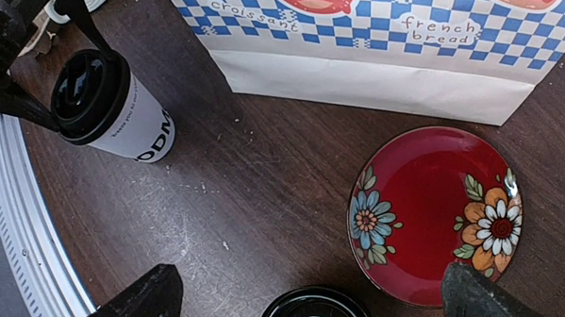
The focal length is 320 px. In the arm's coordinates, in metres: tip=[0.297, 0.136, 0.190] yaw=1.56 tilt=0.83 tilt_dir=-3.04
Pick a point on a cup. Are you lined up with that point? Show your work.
Cup: pixel (104, 109)
Spot straight below the gripper: (338, 264)
Offset right in the image ≈ -0.170 m
Offset up in the image ≈ 0.107 m
Image right, in the arm's axes = (cos(yaw), sin(yaw)) = (cos(1.56), sin(1.56)) = (0.011, 1.000)
Image up, in the arm's axes = (-sin(yaw), cos(yaw)) = (-1.000, 0.011)
Move = offset right × image right + offset up × image up = -0.170 × (0.011, 1.000) + 0.107 × (-1.000, 0.011) = (-0.109, -0.169) m
Target = tip + move = (0.297, 0.136) + (-0.109, -0.169) = (0.188, -0.033) m
Length of the move = √((-0.109)² + (-0.169)²) = 0.201 m
Lined up (within 0.02 m)? 0.201 ≥ 0.02, so no
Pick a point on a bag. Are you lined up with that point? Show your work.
Bag: pixel (435, 4)
Spot straight below the gripper: (338, 264)
Offset right in the image ≈ 0.070 m
Offset up in the image ≈ 0.136 m
Image right, in the arm's axes = (cos(yaw), sin(yaw)) = (cos(1.56), sin(1.56)) = (0.011, 1.000)
Image up, in the arm's axes = (-sin(yaw), cos(yaw)) = (-1.000, 0.011)
Move = offset right × image right + offset up × image up = 0.070 × (0.011, 1.000) + 0.136 × (-1.000, 0.011) = (-0.135, 0.071) m
Target = tip + move = (0.297, 0.136) + (-0.135, 0.071) = (0.162, 0.207) m
Length of the move = √((-0.135)² + 0.071²) = 0.153 m
Lined up (within 0.02 m)? 0.153 ≥ 0.02, so no
